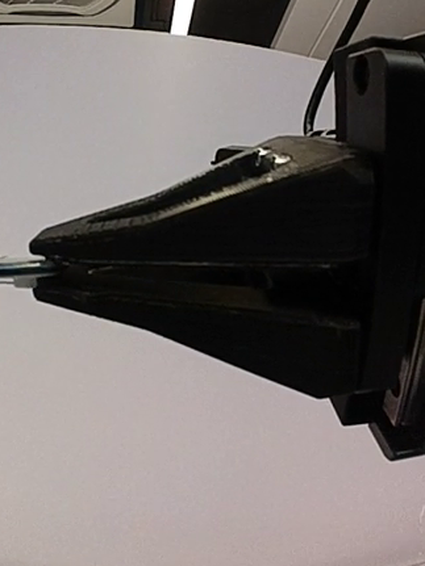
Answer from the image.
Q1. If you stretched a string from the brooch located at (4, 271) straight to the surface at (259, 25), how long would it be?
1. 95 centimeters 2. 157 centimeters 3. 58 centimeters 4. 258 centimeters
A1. 4. 258 centimeters

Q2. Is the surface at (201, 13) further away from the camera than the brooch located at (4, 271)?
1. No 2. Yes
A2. 2. Yes

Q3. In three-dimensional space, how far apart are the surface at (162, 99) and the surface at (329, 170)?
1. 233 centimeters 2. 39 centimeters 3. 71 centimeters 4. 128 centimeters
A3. 3. 71 centimeters

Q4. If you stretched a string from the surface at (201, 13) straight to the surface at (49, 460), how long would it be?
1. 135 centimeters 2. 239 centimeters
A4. 2. 239 centimeters

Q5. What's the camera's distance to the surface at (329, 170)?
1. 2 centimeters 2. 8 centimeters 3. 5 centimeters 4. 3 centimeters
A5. 2. 8 centimeters

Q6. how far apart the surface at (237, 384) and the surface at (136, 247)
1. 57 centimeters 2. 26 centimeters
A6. 1. 57 centimeters

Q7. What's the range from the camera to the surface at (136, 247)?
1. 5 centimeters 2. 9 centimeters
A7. 2. 9 centimeters

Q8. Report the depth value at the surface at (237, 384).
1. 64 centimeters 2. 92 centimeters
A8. 1. 64 centimeters

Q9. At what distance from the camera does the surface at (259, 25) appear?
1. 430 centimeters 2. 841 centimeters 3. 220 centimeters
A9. 3. 220 centimeters

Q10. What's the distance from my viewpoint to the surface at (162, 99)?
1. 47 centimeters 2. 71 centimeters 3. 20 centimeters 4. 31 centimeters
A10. 2. 71 centimeters

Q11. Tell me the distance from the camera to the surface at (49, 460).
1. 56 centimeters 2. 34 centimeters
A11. 1. 56 centimeters

